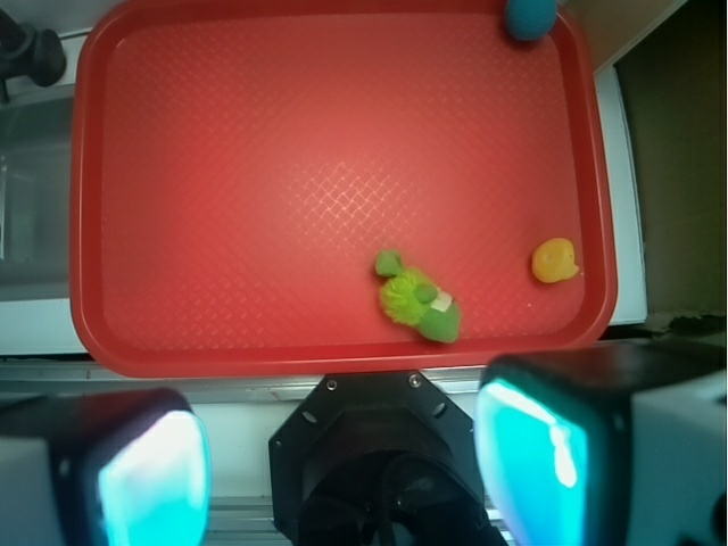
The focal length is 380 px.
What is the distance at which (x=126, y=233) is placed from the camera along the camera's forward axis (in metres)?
0.29

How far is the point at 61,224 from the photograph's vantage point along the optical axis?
29.0 centimetres

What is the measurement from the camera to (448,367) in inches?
11.20

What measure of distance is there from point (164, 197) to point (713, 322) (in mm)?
415

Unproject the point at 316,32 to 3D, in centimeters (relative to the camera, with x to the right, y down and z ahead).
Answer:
(-2.4, -20.3, 30.1)

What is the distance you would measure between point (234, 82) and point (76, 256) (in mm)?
182

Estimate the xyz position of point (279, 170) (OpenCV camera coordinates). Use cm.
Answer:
(-5.2, -8.5, 29.3)

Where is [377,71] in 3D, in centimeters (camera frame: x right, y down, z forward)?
(2.6, -16.9, 30.0)

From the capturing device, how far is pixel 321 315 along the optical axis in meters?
0.28

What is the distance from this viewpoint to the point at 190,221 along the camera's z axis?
288 mm

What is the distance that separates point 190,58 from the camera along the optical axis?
29.7cm

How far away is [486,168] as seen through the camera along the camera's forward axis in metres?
0.30

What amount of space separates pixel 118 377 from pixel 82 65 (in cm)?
25.1

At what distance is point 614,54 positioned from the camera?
0.26 meters

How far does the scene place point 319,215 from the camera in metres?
0.29

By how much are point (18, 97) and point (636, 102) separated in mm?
534

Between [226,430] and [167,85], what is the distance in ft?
0.91

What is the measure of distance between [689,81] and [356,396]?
0.33 m
